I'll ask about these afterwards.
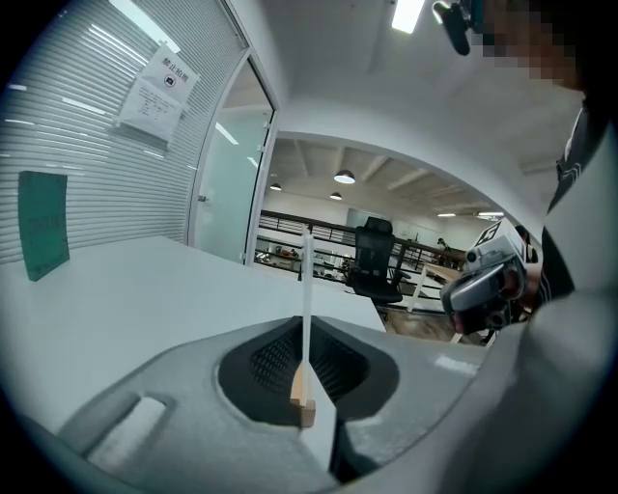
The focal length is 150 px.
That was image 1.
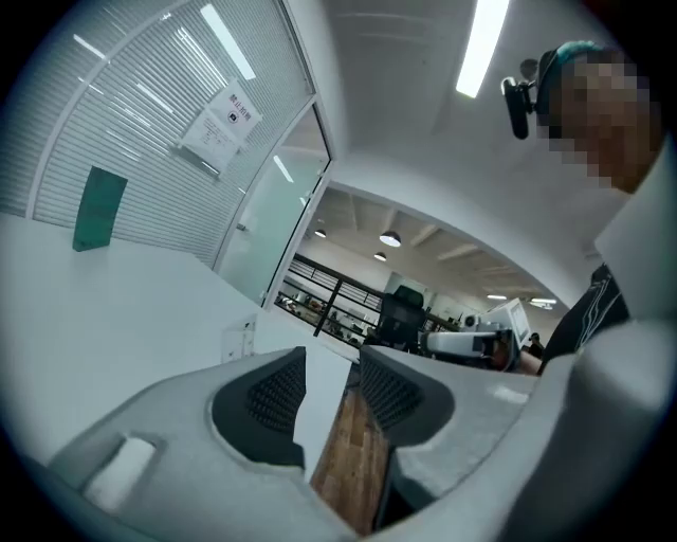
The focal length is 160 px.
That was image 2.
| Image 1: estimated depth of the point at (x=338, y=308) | 367 millimeters |
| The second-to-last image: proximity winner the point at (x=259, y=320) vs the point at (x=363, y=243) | The point at (x=259, y=320) |
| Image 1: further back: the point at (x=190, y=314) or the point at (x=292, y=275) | The point at (x=292, y=275) |
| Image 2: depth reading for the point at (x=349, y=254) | 4453 millimeters |
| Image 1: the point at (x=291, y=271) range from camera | 2262 millimeters |
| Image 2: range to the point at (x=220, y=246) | 995 millimeters |
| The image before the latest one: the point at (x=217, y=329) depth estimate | 211 millimeters |
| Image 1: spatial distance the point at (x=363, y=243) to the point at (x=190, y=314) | 1712 millimeters |
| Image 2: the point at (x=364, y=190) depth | 2017 millimeters |
